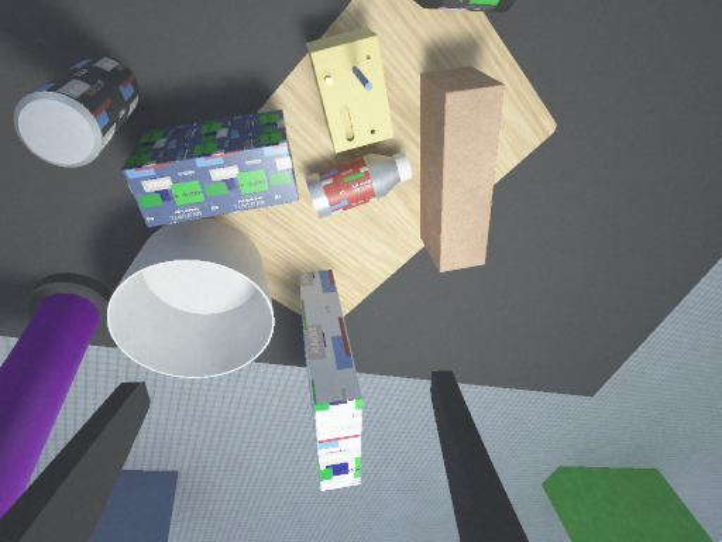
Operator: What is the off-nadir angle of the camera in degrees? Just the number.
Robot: 38
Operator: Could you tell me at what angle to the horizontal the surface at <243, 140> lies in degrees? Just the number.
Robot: 90
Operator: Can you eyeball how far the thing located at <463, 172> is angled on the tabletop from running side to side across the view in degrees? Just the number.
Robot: 85
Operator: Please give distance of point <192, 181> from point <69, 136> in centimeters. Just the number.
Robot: 9.3
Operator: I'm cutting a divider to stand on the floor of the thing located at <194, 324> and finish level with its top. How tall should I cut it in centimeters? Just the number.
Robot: 9.8
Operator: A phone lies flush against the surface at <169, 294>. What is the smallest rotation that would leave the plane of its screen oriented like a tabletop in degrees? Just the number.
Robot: 1
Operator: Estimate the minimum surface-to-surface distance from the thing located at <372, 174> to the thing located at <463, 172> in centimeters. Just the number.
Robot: 1.9
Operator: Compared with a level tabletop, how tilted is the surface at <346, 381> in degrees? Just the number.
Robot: 90
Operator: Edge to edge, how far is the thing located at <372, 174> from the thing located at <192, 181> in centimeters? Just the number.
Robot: 1.5
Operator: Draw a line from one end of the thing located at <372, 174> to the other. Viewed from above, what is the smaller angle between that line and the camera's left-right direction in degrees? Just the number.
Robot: 16
